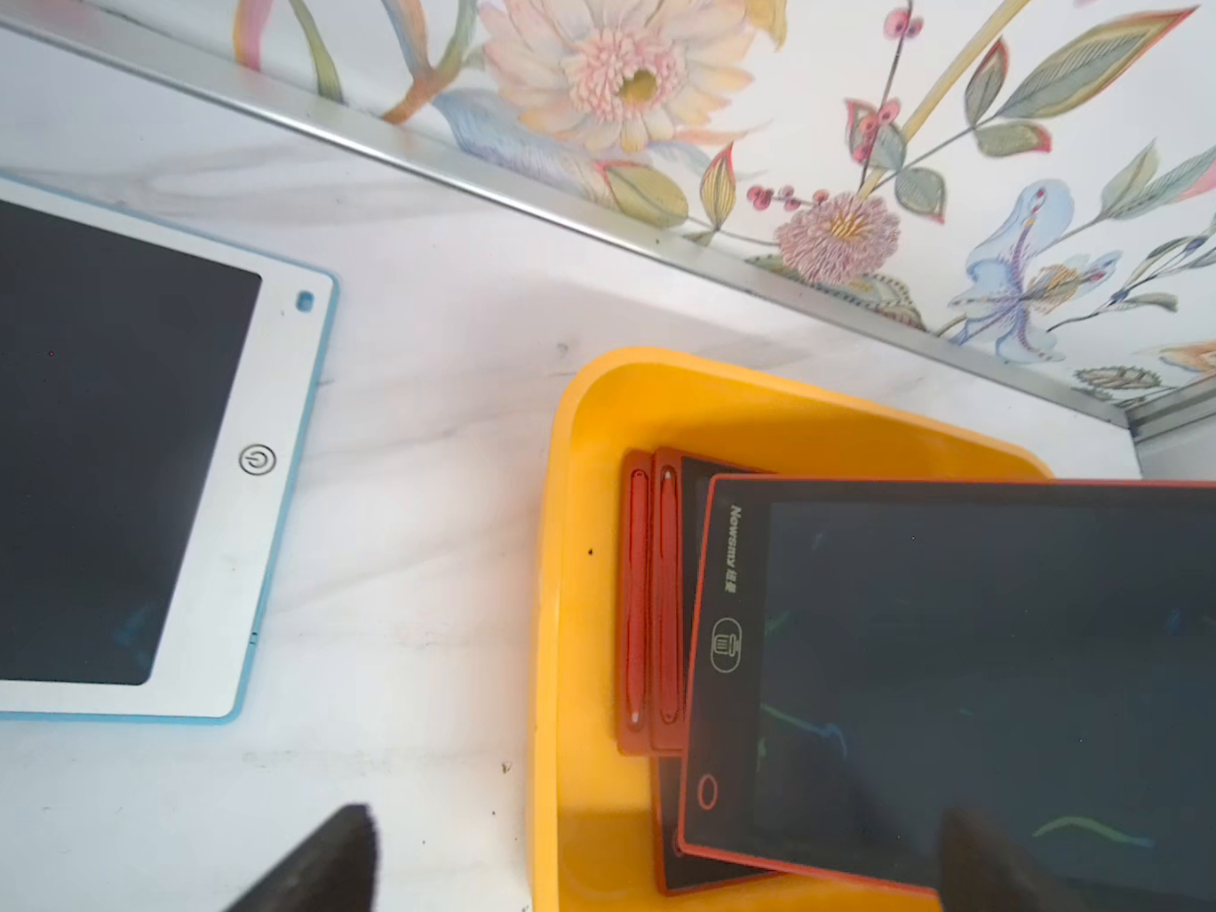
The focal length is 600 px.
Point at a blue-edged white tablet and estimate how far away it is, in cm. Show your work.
Pixel: (67, 362)
Opposite edges: (64, 712), (76, 200)
Size in pixels = √((76 − 64)² + (712 − 200)²) = 512 px
Actual size ≈ 19.0 cm
Distance = focal length × actual size / size in pixels = 600 × 19.0 / 512 = 22.3 cm
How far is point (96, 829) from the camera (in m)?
0.197
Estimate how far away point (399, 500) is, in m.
0.271
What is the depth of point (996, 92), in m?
0.331
